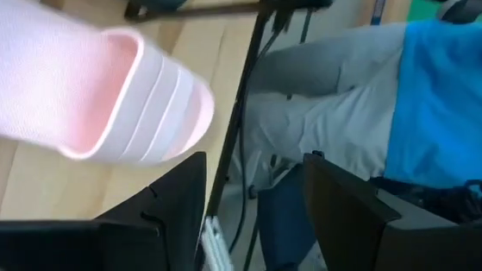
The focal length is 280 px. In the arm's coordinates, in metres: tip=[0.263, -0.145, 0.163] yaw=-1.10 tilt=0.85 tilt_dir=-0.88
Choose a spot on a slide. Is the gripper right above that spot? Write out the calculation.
Slide: at (85, 90)
Where the gripper would land: (117, 125)
Offset right in the image ≈ -0.004 m
Offset up in the image ≈ 0.021 m
Image right, in the arm's axes = (cos(yaw), sin(yaw)) = (cos(-1.10), sin(-1.10)) = (0.454, -0.891)
Image up, in the arm's axes = (-sin(yaw), cos(yaw)) = (0.891, 0.454)
Move = offset right × image right + offset up × image up = -0.004 × (0.454, -0.891) + 0.021 × (0.891, 0.454) = (0.017, 0.013) m
New position = tip + move = (0.263, -0.145) + (0.017, 0.013) = (0.280, -0.132) m
Length of the move = √(0.017² + 0.013²) = 0.021 m
Lined up (within 0.02 m)? 0.021 ≥ 0.02, so no
